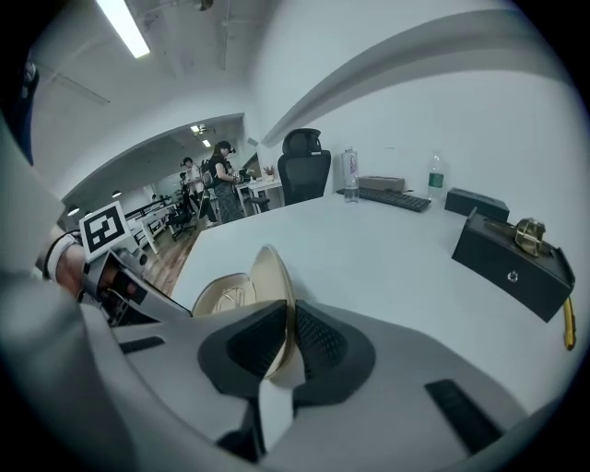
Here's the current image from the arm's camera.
Prompt: depth from camera for the keyboard at [395, 197]
In centimeters, please. No need to be exact.
Response: 50

Prompt: Out of the surface at [214, 269] and the surface at [180, 211], which is closer in?
Response: surface at [214, 269]

Prompt: Can you tell if the surface at [348, 126] is more than 30 cm away from the camera? True or false?
Response: true

Prompt: Please compute the straight-line distance between the surface at [257, 182] and the keyboard at [395, 197]. In centimeters, please. No need to be exact.
Response: 239

Prompt: I'm trying to figure out if the surface at [257, 182] or the surface at [182, 295] is closer to the camera. Which?
Response: surface at [182, 295]

Prompt: Tell me the distance from the viewpoint to the surface at [410, 216]. In centimeters, please. No need to be exact.
Response: 38

Prompt: Say the depth of the surface at [401, 248]. In centimeters, please. No need to be exact.
Response: 26

Prompt: Estimate the distance that separates the surface at [348, 126] and the surface at [180, 211]. In centimeters, please. No need to be exact.
Response: 456

